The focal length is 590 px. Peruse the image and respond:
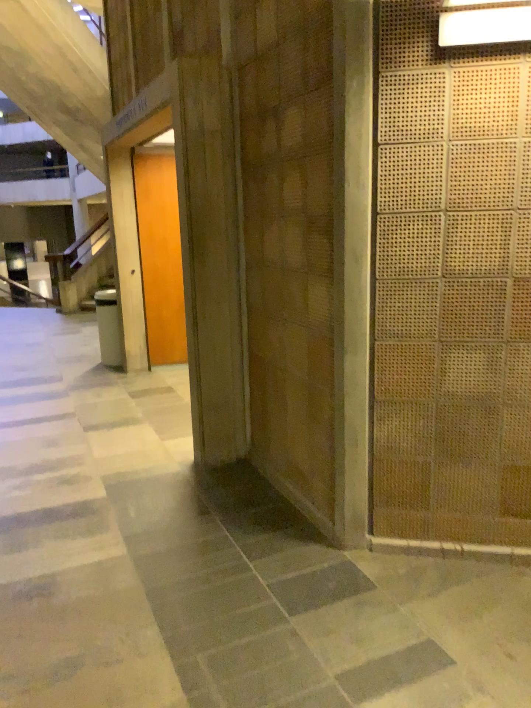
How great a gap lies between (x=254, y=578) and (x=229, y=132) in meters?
2.29

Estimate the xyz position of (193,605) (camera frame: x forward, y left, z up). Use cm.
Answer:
(230, 28, -101)

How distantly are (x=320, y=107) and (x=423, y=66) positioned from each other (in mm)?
432

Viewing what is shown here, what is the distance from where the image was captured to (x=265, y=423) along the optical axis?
3322 mm

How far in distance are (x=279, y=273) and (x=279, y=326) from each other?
0.27 m

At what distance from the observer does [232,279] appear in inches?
135

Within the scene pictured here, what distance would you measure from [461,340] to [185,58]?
2.11m

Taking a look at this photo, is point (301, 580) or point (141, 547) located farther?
point (141, 547)

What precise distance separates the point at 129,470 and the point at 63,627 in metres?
1.41

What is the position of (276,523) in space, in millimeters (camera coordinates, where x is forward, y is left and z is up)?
(2912, -60, -871)

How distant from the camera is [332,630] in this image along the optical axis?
213 cm

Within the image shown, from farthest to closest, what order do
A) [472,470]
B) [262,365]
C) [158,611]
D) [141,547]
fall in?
[262,365] → [141,547] → [472,470] → [158,611]

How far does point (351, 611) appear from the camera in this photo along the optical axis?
223 centimetres

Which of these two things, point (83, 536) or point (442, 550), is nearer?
point (442, 550)

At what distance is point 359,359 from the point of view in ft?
7.79

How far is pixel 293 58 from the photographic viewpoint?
8.41 ft

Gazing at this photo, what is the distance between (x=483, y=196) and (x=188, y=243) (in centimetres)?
160

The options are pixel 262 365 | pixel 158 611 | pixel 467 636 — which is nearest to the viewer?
pixel 467 636

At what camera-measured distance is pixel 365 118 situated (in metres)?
2.19

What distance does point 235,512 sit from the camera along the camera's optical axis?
303 centimetres

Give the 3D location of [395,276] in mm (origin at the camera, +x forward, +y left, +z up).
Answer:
(2314, -514, 273)

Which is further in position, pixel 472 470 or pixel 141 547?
pixel 141 547

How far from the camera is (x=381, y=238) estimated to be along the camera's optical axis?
2.30 metres
